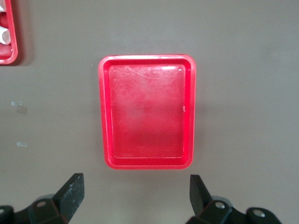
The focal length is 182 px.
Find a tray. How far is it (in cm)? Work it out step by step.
Pixel: (147, 58)
Edge pixels: (147, 55), (148, 169)
Size in pixels = √((148 − 147)² + (169 − 55)²) = 114 px
Real size ≈ 33.2 cm
Distance from the camera = focal length × real size / size in pixels = 182 × 33.2 / 114 = 53.0 cm
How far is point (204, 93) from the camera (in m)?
0.527
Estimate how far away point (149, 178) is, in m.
0.585
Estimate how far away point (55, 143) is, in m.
0.569
